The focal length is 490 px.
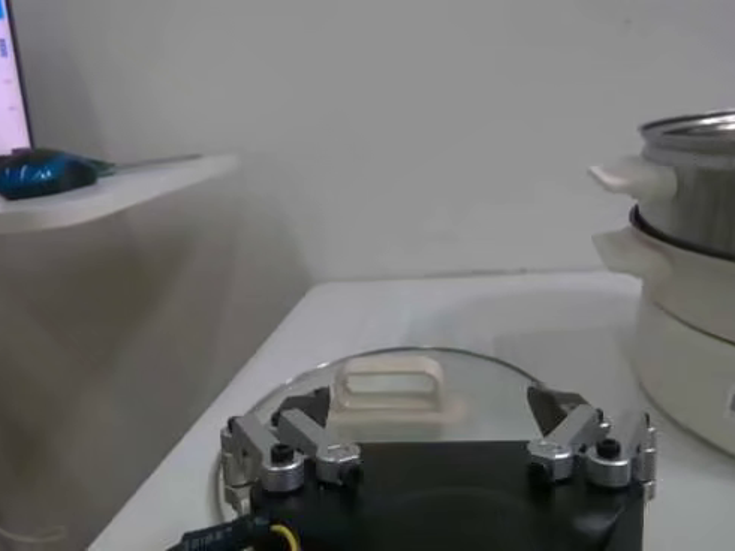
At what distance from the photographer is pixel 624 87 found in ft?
1.980

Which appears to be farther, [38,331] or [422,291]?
[38,331]

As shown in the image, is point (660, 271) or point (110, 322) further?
point (110, 322)

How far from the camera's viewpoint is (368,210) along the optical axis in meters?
0.721

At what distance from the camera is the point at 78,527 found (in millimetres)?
1016

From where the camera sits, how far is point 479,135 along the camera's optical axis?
25.91 inches

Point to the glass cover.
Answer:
(392, 393)

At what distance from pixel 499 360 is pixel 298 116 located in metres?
0.437

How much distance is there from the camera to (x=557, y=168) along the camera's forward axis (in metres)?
0.652

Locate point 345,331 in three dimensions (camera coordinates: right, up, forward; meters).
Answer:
(-0.026, -0.068, 0.601)

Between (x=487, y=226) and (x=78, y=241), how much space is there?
25.20 inches

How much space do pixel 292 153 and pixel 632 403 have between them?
0.539 m

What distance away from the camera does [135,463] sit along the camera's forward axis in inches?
36.84

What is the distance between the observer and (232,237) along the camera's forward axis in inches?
30.33

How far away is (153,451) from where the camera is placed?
920 millimetres

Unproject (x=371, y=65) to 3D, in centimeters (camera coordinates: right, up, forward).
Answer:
(0.7, 28.0, 65.7)

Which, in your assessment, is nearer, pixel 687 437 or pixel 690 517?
pixel 690 517

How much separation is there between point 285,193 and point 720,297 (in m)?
0.575
